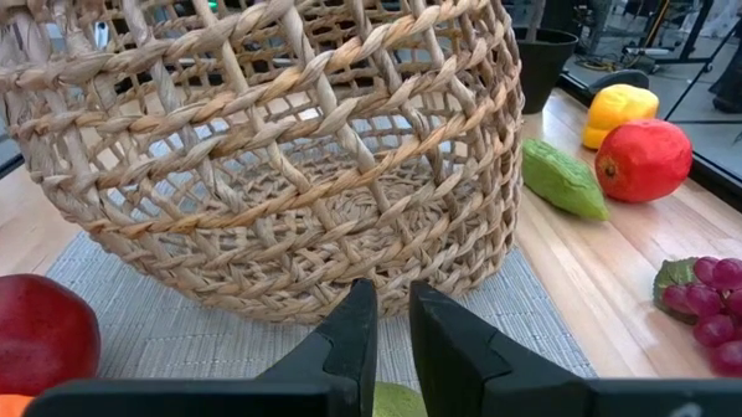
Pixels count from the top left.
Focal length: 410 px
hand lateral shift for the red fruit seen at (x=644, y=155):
24.1 cm right
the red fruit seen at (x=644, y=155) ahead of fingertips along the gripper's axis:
25.7 cm
